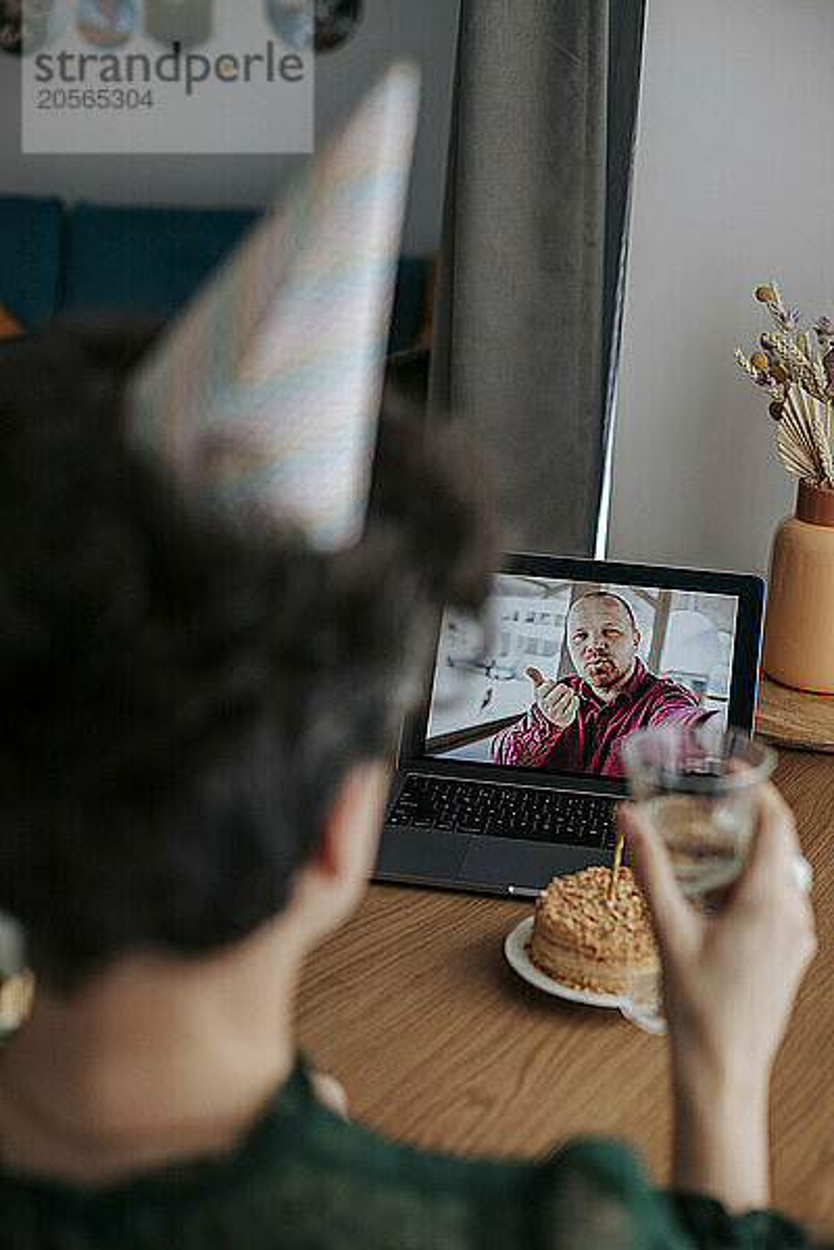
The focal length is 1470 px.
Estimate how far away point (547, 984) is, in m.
1.152
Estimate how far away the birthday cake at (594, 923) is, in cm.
114.0
